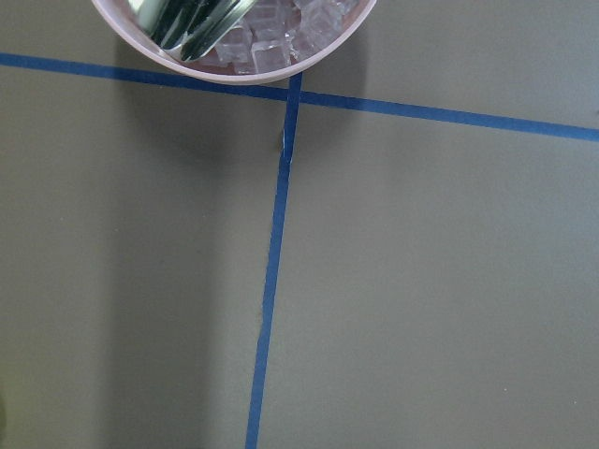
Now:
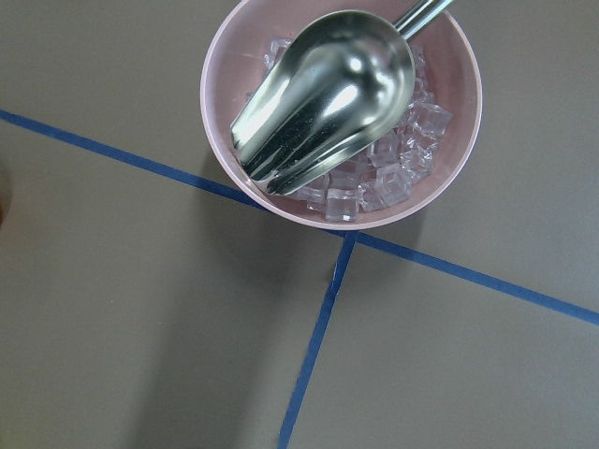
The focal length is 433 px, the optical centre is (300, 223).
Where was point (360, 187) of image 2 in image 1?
[288, 36]
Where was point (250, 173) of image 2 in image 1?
[160, 43]
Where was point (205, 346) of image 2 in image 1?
[169, 242]
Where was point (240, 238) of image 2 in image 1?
[176, 124]
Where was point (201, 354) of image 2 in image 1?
[167, 250]
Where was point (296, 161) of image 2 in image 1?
[206, 17]
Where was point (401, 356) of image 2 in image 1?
[368, 210]
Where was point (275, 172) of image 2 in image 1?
[187, 35]
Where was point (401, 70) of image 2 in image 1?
out of view
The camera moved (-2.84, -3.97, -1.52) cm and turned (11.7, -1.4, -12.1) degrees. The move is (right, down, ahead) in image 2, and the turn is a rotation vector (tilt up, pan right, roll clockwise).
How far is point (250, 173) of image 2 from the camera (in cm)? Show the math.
In image 1: (160, 43)
Lens distortion: small
Without the rotation = (160, 43) rotated by (-11.7, 1.4, 12.1) degrees = (209, 118)
Disparity in y = 118 - 173 = -55 px
Pixels from centre = 118 - 223 = -105 px
Depth = (focal length × move down - pixels from centre × move ahead) / disparity = (433 × (-3.97) - (-105) × (-1.52)) / (-55) = (-1719.01 - 159.6) / (-55) = -1878.61 / (-55) = 34.2 cm
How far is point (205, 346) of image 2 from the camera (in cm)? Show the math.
In image 1: (169, 242)
Lens distortion: small
Without the rotation = (169, 242) rotated by (-11.7, 1.4, 12.1) degrees = (167, 304)
Disparity in y = 304 - 346 = -42 px
Pixels from centre = 304 - 223 = 81 px
Depth = (focal length × move down - pixels from centre × move ahead) / disparity = (433 × (-3.97) - 81 × (-1.52)) / (-42) = (-1719.01 - (-123.12)) / (-42) = -1595.89 / (-42) = 38.0 cm
